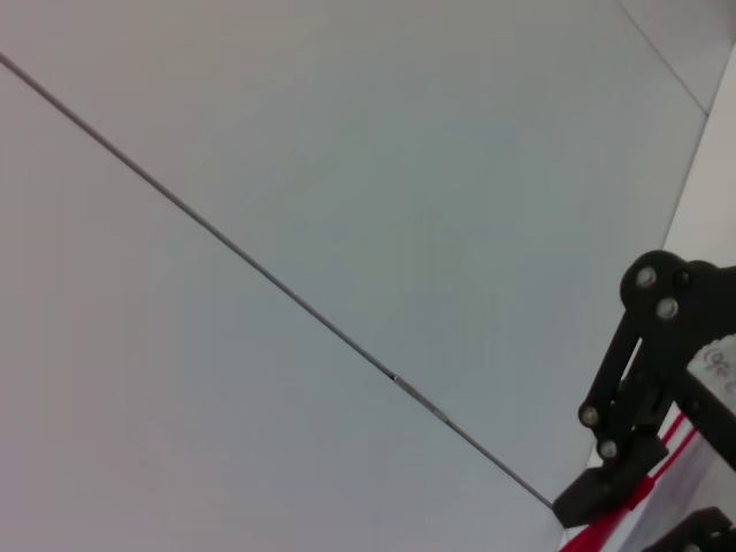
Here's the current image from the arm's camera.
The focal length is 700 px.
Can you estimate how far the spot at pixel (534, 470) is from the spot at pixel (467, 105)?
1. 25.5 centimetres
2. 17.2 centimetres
1. 25.5 centimetres
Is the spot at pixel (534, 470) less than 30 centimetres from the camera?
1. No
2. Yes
1. No
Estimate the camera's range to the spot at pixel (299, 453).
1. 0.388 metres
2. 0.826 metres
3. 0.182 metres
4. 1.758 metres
1. 0.388 metres
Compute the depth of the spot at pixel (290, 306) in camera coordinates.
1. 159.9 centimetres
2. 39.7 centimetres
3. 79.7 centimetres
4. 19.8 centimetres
2. 39.7 centimetres
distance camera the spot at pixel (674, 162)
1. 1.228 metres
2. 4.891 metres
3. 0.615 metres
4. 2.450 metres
3. 0.615 metres
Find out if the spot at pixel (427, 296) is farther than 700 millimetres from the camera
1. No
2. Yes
1. No
